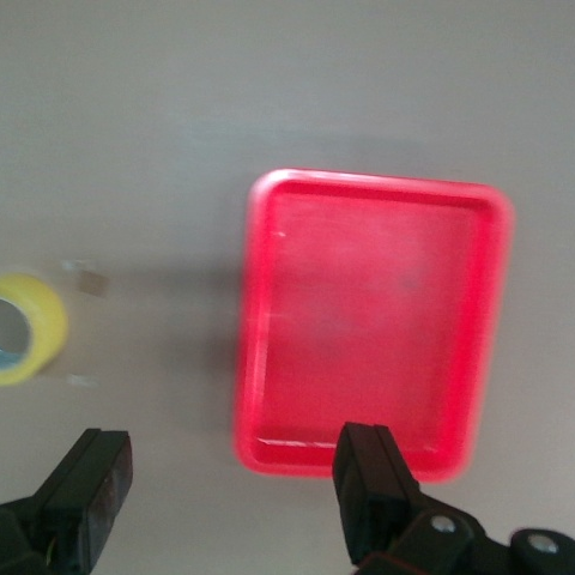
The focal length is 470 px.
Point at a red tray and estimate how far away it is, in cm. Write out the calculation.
Pixel: (374, 272)
Endpoints: (242, 318), (491, 338)
Apparent size = sqrt((491 - 242)^2 + (338 - 318)^2) = 250 px
Physical size ≈ 26.5 cm
Depth = focal length * physical size / apparent size = 470 * 26.5 / 250 = 49.8 cm
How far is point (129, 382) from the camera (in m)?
0.521
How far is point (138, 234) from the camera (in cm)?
48.9
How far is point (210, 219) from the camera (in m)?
0.488
